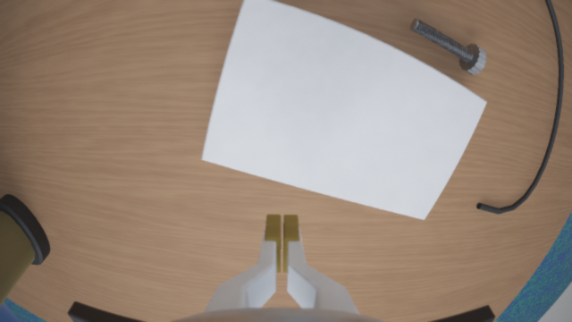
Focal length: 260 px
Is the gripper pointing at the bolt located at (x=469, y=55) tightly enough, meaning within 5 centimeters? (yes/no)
No.
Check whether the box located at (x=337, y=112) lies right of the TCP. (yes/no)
Yes.
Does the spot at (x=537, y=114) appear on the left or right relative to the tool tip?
Right.
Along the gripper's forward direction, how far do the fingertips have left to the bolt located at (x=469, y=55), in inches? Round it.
2 inches.
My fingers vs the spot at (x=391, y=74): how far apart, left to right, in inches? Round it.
2 inches to the right.
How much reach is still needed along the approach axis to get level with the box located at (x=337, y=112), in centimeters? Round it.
3 centimeters.
